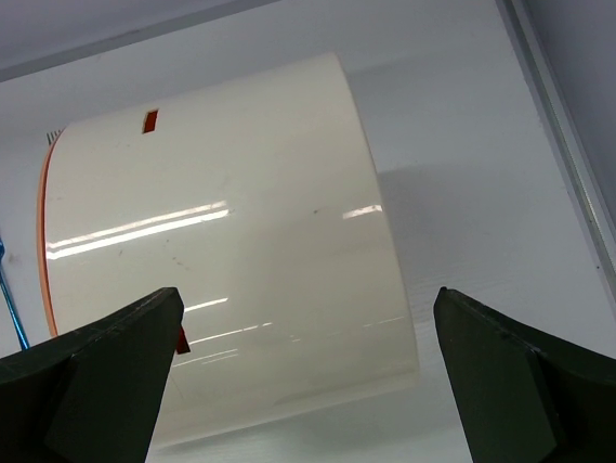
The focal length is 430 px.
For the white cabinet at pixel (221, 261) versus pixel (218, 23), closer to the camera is the white cabinet at pixel (221, 261).
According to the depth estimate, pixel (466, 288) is forty-one centimetres from the camera.
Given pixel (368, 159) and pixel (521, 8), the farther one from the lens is pixel (521, 8).
